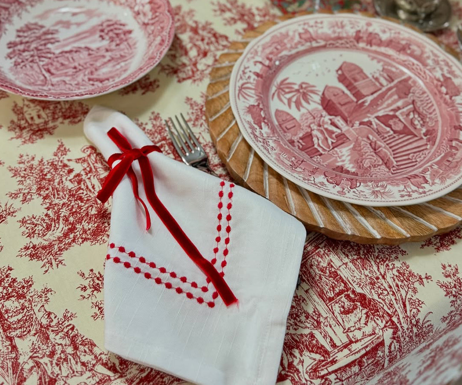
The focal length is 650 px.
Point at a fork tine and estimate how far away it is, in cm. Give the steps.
Pixel: (173, 140)
Opposite edges: (164, 120), (183, 159)
Span in the image = √((183 − 164)² + (159 − 120)²) = 43 px
Real span ≈ 4.6 cm
Depth = focal length × real span / span in the image = 650 × 4.6 / 43 = 69.5 cm
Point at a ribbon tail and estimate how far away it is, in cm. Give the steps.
Pixel: (182, 236)
Opposite edges: (139, 159), (229, 304)
Span in the image = √((229 − 139)² + (304 − 159)²) = 171 px
Real span ≈ 15.7 cm
Depth = focal length × real span / span in the image = 650 × 15.7 / 171 = 59.7 cm
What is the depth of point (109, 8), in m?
0.796
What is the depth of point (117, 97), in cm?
73.8
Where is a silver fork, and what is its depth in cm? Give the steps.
Pixel: (188, 145)
Opposite edges: (168, 118), (215, 176)
Span in the image = √((215 − 168)² + (176 − 118)²) = 75 px
Real span ≈ 7.8 cm
Depth = focal length × real span / span in the image = 650 × 7.8 / 75 = 67.6 cm
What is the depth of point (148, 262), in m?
0.580
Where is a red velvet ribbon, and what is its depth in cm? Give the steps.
Pixel: (156, 205)
Opposite edges: (107, 133), (232, 303)
Span in the image = √((232 − 107)² + (303 − 133)²) = 211 px
Real span ≈ 19.7 cm
Depth = focal length × real span / span in the image = 650 × 19.7 / 211 = 60.7 cm
